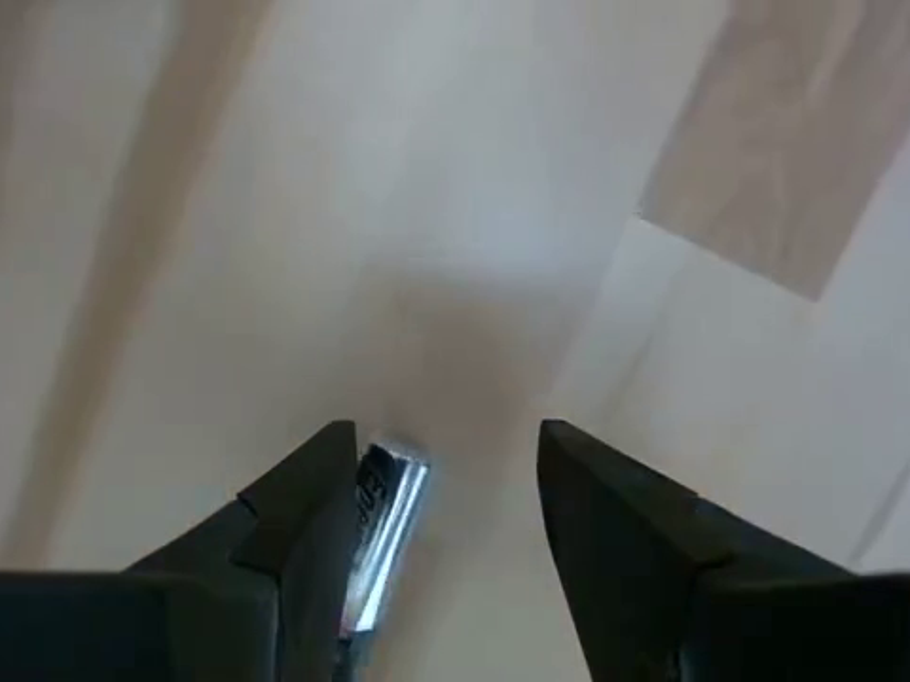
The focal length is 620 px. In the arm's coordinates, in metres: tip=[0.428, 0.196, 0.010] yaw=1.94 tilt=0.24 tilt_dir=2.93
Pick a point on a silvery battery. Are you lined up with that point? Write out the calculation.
Silvery battery: pixel (382, 527)
Going straight down, the gripper lands at: (438, 438)
Gap right in the image ~ -0.010 m
Gap up in the image ~ -0.015 m
Image right, in the arm's axes = (cos(yaw), sin(yaw)) = (cos(1.94), sin(1.94)) = (-0.361, 0.933)
Image up, in the arm's axes = (-sin(yaw), cos(yaw)) = (-0.933, -0.361)
Move = gap right * image right + gap up * image up = -0.010 * (-0.361, 0.933) + (-0.015) * (-0.933, -0.361) = (0.018, -0.004) m
Target = tip + move = (0.428, 0.196) + (0.018, -0.004) = (0.446, 0.192) m
Distance to move = sqrt(0.018**2 + (-0.004)**2) = 0.018 m
Lined up (within 0.02 m)? 0.018 < 0.02, so yes
